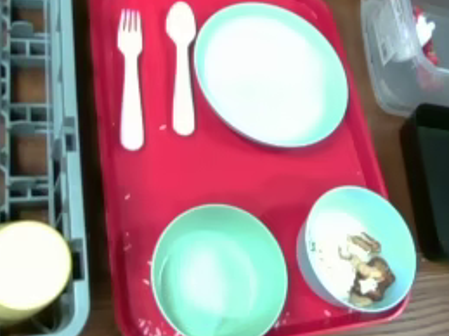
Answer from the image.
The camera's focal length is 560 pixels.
Q1. If depth keying removed only the more distant of the yellow cup at (13, 262) and the white fork at (132, 132), would the white fork at (132, 132) stay in the picture?
A1. no

Q2. With x set to the yellow cup at (13, 262)'s center column, would img[:, x:] contain the white fork at (132, 132)'s center?
A2. yes

Q3. In pixel coordinates, is x of the white fork at (132, 132) minus x of the yellow cup at (13, 262) negative or positive?
A3. positive

Q4. First claim: the yellow cup at (13, 262) is nearer the camera than the white fork at (132, 132). Second claim: the white fork at (132, 132) is nearer the camera than the yellow cup at (13, 262). Which is false, the second claim or the first claim?
A4. the second claim

